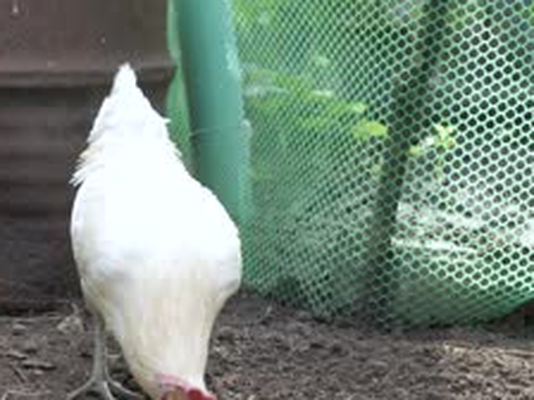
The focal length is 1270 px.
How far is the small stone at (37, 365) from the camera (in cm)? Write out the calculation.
Edge pixels: (18, 361), (56, 367)
Real size ~ 9.9 cm
Size in pixels = sqrt((56 - 18)**2 + (367 - 361)**2) = 38 px
Depth = focal length * real size / size in pixels = 1270 * 9.9 / 38 = 330.9 cm
